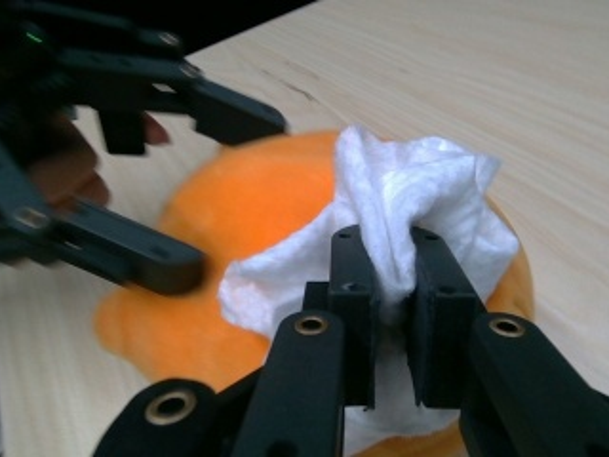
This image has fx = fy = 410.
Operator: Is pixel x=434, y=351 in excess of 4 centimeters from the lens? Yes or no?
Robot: Yes.
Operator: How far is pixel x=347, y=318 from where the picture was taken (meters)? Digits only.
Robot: 0.074
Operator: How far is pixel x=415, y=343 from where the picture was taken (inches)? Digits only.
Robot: 3.2
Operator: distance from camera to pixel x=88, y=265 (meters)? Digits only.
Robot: 0.125
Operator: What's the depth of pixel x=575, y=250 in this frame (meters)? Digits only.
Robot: 0.194
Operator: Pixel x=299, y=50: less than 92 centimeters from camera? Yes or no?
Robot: Yes.
